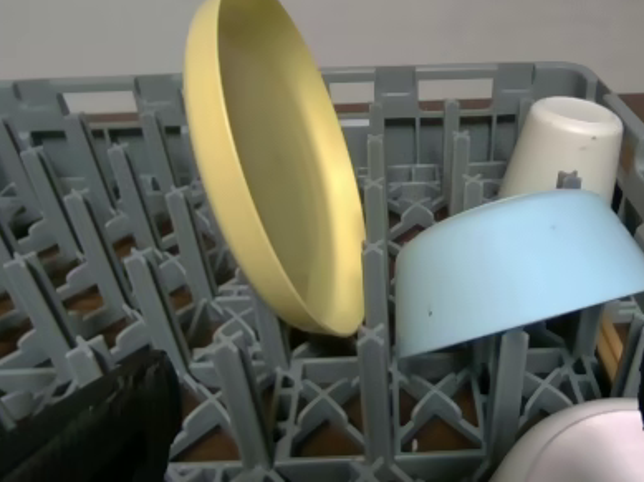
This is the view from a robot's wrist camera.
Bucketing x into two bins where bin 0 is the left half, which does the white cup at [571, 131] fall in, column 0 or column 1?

column 1

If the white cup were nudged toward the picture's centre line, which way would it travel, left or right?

left

